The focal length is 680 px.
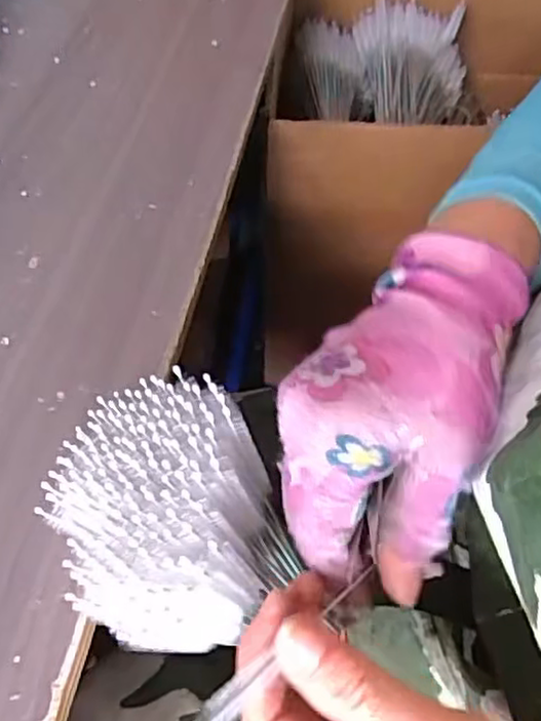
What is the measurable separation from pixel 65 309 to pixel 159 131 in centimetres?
17.6

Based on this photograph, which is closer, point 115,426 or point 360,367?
point 360,367

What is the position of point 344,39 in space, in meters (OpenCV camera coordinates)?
(0.081, -0.354, 0.746)

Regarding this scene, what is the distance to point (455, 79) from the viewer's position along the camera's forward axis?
747 mm

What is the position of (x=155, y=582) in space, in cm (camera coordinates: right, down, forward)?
(-4.2, 8.1, 24.9)

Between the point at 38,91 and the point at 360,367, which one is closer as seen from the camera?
the point at 360,367

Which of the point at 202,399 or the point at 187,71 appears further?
the point at 187,71

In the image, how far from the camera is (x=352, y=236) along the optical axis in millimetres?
667

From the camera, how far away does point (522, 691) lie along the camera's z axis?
0.267 meters

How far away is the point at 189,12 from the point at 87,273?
0.319 metres

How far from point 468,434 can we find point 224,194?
281 millimetres

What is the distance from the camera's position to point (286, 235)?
0.677 metres

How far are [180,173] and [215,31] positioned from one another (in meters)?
0.197

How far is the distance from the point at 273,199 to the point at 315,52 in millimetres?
209

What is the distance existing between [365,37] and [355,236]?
0.242 meters

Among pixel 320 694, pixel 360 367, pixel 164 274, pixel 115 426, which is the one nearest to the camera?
pixel 320 694

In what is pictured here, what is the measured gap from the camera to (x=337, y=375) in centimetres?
24.4

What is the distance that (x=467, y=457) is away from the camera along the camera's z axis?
9.72 inches

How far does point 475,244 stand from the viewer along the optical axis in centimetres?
26.2

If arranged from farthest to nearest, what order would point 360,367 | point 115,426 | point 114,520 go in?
point 115,426 > point 114,520 > point 360,367

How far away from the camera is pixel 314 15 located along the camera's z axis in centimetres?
74.3

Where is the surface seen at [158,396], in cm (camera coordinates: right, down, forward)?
(-5.0, 1.6, 30.0)

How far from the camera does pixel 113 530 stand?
0.268 meters
